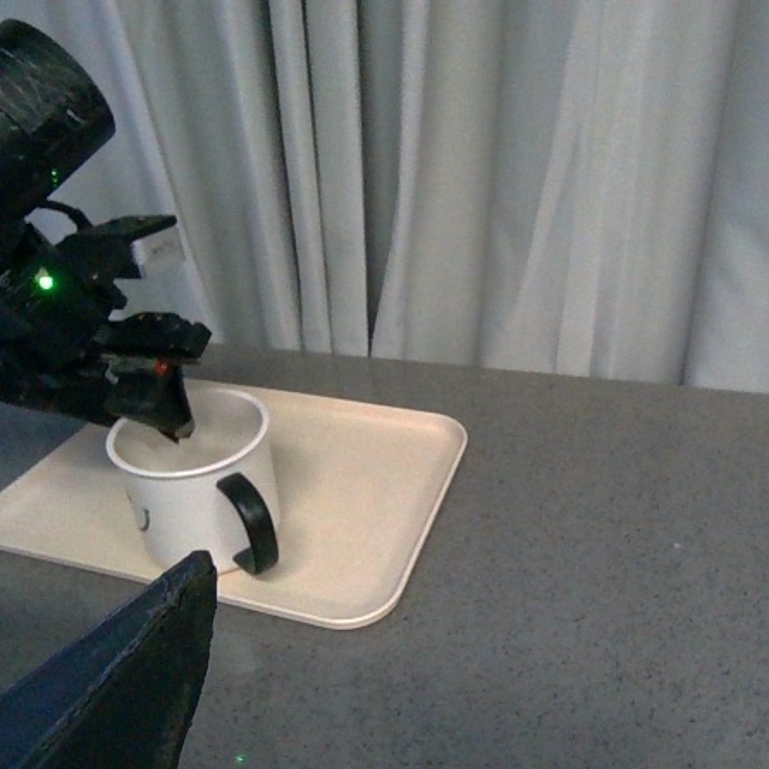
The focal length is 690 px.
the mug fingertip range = 12.2 inches
